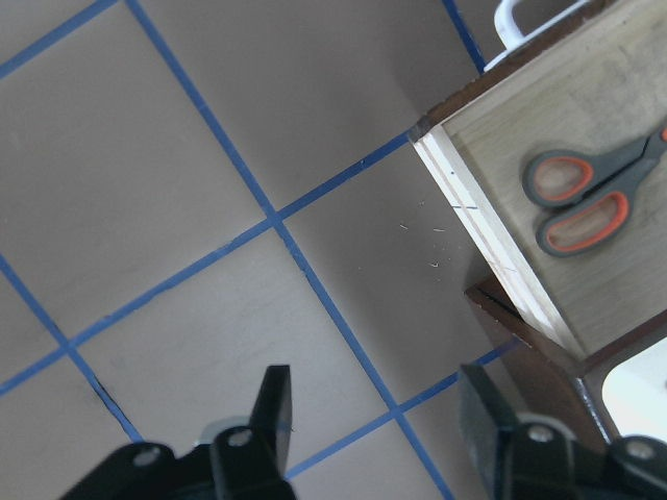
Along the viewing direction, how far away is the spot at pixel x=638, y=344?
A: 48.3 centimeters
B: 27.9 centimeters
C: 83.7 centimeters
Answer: B
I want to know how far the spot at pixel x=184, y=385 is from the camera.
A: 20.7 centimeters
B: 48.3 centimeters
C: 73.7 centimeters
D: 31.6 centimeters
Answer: B
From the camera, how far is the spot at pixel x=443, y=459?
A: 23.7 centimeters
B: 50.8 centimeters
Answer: B
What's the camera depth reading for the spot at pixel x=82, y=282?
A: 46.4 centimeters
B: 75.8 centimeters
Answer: A
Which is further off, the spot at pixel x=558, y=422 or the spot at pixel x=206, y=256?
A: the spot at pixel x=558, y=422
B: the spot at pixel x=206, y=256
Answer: B
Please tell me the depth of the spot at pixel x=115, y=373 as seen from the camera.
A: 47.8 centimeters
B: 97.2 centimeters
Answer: A
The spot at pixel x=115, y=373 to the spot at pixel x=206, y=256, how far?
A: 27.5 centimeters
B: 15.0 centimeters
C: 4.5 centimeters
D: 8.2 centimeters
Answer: B
